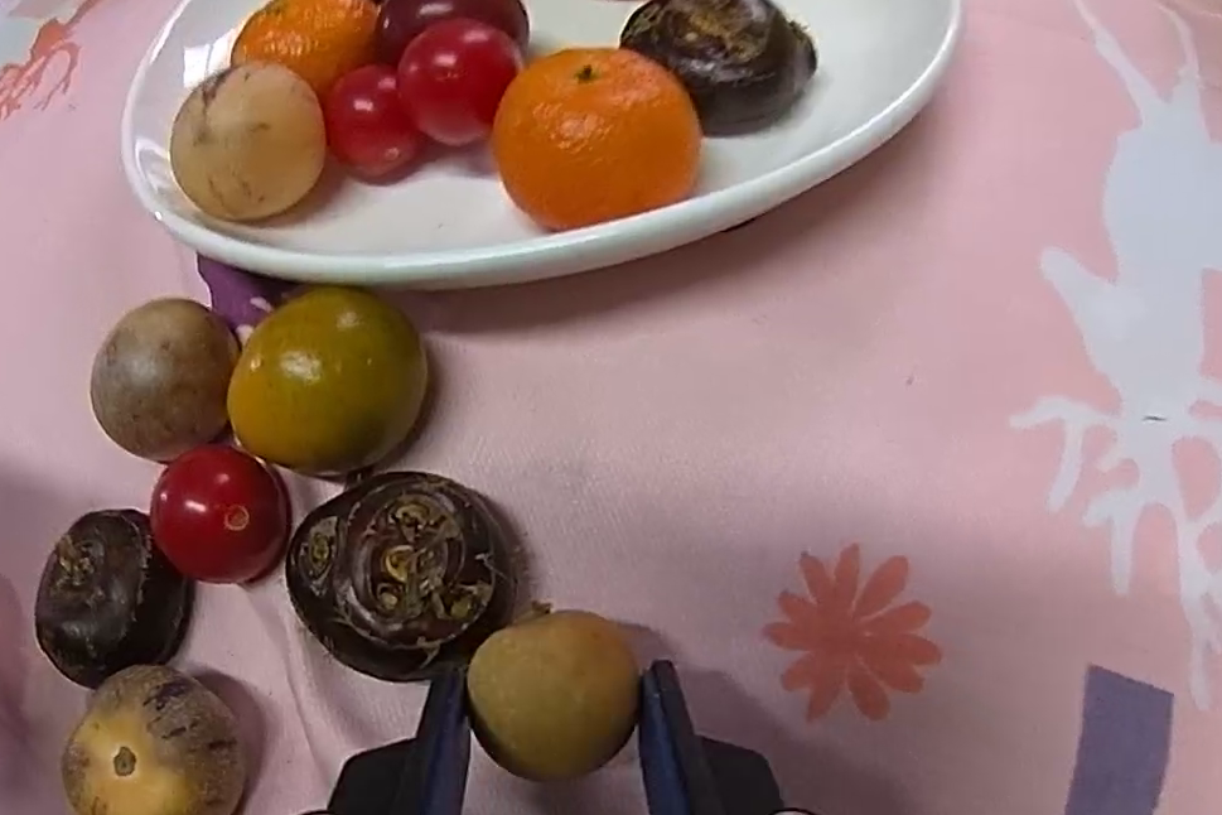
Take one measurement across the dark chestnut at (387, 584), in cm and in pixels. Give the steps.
Physical size ≈ 4.2 cm
Endpoints: (308, 631), (501, 518)
Apparent size = √((501 - 308)² + (631 - 518)²) = 224 px
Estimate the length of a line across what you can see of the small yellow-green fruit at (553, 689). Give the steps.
Physical size ≈ 2.9 cm
Endpoints: (549, 783), (557, 611)
Apparent size = √((557 - 549)² + (783 - 611)²) = 172 px
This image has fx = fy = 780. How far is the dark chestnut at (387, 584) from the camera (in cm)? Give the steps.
Depth = focal length × physical size / apparent size = 780 × 4.2 / 224 = 14.6 cm
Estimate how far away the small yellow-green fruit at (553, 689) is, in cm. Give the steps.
Depth = focal length × physical size / apparent size = 780 × 2.9 / 172 = 13.2 cm
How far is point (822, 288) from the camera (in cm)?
16.3
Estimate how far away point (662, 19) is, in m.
0.164
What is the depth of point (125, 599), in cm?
15.0
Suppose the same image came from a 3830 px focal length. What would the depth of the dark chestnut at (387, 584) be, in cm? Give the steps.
Depth = focal length × physical size / apparent size = 3830 × 4.2 / 224 = 71.8 cm
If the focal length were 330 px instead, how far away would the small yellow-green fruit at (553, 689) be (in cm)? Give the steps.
Depth = focal length × physical size / apparent size = 330 × 2.9 / 172 = 5.6 cm
